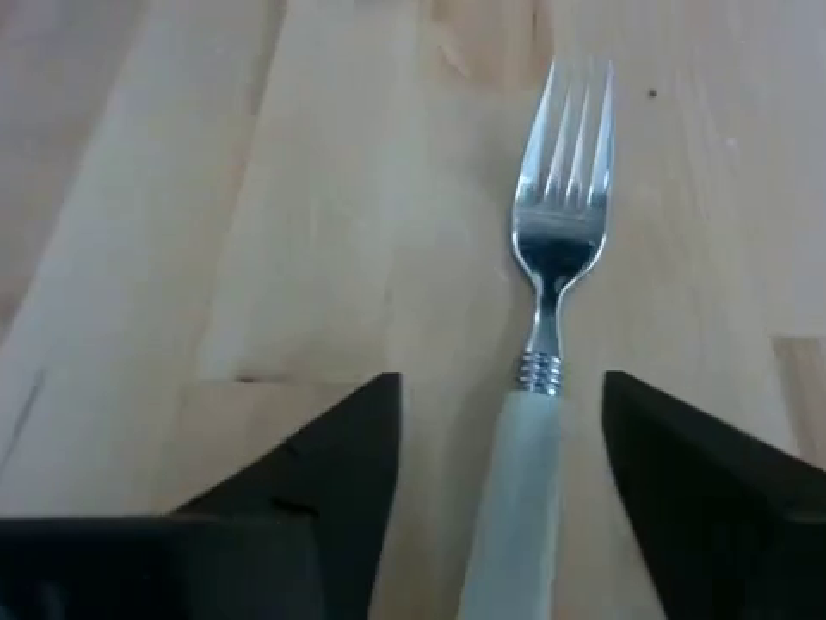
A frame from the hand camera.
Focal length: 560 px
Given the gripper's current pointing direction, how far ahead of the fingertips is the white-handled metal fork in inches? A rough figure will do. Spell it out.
Two inches.

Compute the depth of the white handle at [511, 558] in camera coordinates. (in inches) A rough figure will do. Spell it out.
Four inches.

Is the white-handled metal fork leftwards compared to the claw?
No.

